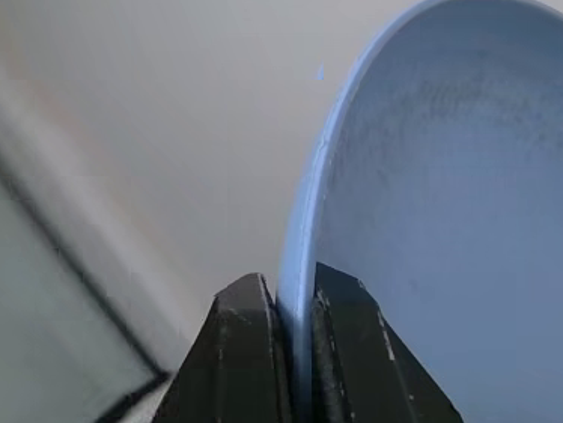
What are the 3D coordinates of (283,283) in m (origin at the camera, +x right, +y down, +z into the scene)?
(0.000, 0.010, 0.082)

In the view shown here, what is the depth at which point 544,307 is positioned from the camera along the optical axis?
0.160 meters

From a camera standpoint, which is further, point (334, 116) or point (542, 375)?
point (542, 375)

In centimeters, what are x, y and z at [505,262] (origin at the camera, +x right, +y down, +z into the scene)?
(5.6, 1.3, 15.5)

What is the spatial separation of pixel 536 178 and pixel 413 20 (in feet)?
0.232

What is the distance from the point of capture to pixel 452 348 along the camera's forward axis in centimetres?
13.1

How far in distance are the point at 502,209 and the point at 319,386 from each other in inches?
4.18

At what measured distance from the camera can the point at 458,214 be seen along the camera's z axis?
0.485 ft

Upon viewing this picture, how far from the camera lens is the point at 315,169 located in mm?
89

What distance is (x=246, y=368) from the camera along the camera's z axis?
2.68 inches

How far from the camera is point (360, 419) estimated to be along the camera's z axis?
6.4cm

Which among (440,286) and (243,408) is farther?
(440,286)

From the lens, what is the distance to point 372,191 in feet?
0.419

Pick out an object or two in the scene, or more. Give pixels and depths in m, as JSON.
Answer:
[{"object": "blue plate", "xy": [500, 264], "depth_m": 0.153}]

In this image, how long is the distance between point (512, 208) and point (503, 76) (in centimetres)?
3.5

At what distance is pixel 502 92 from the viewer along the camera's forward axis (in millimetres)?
166

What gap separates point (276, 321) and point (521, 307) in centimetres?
9.7
